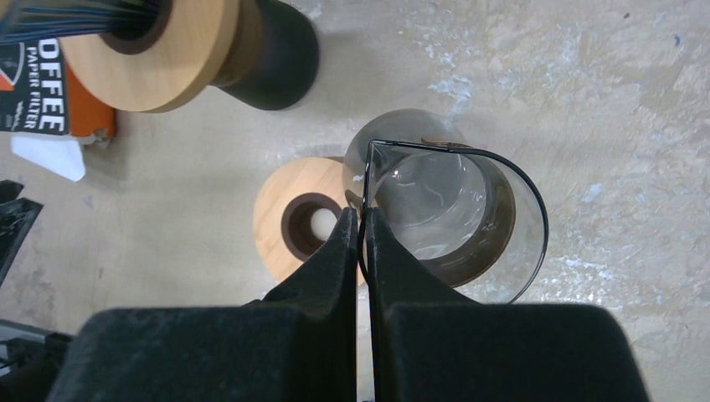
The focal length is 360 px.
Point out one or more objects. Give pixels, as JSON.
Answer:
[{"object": "glass carafe", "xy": [434, 208]}]

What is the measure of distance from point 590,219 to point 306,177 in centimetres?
22.2

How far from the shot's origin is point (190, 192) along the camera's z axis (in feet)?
1.224

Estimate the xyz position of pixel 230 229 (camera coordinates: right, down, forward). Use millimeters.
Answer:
(-131, 24, 362)

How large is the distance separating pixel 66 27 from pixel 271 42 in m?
0.121

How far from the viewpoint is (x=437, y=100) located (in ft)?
0.929

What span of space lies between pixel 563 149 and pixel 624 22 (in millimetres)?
89

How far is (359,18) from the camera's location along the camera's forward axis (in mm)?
295

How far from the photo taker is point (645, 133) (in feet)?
0.794

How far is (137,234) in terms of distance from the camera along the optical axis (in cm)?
40.5

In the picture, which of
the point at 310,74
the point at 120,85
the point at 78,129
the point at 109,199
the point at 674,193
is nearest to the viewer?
the point at 120,85

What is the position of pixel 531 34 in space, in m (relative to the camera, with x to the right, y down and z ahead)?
(0.121, -0.122, 0.257)

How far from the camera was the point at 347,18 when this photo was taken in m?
0.299

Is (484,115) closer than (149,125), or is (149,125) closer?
(484,115)

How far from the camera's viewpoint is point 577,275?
266mm

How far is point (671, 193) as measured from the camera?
0.241 m

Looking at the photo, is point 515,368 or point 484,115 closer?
point 515,368

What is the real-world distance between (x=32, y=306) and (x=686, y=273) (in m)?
0.714
